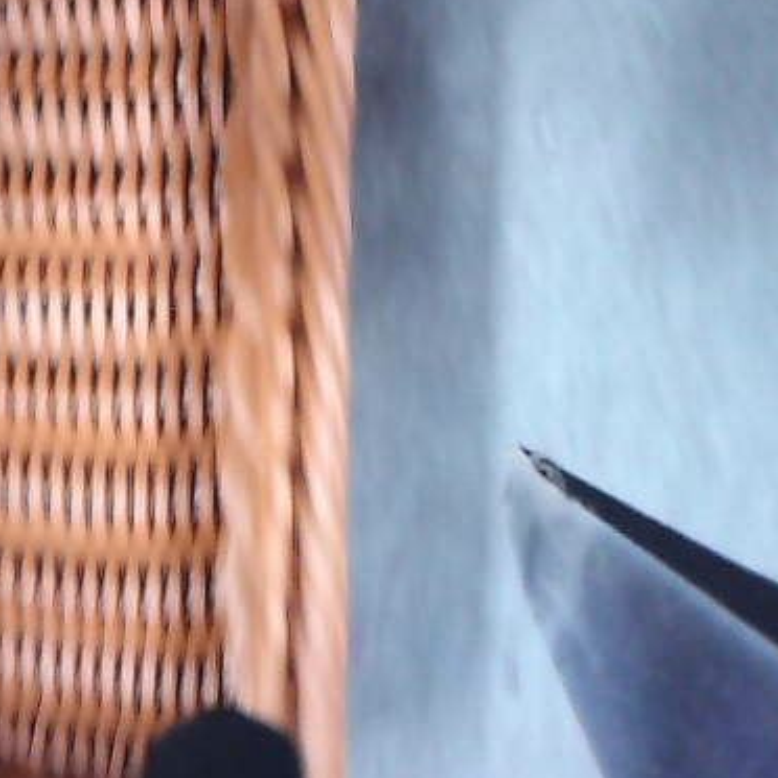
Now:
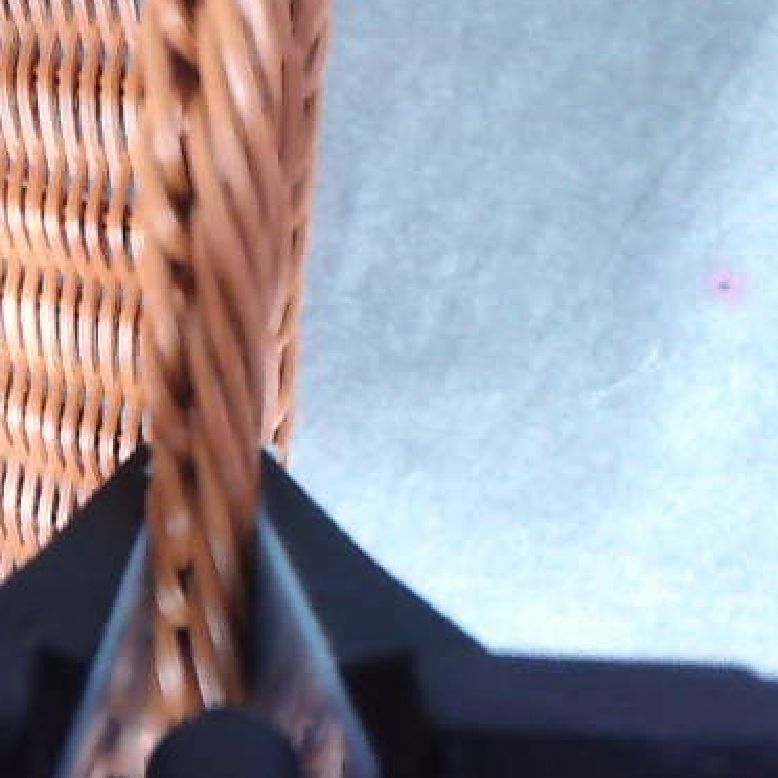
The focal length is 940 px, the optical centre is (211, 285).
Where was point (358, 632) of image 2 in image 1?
on the gripper
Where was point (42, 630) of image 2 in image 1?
on the gripper
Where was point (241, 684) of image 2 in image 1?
on the gripper
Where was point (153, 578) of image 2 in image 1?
on the gripper
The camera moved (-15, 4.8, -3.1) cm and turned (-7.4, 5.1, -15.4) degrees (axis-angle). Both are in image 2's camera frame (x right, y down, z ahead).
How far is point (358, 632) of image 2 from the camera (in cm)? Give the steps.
In image 1: it moves with the camera, so can't triangulate
Estimated depth: about 8.3 cm
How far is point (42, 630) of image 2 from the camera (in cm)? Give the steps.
In image 1: it moves with the camera, so can't triangulate
Estimated depth: about 8.2 cm
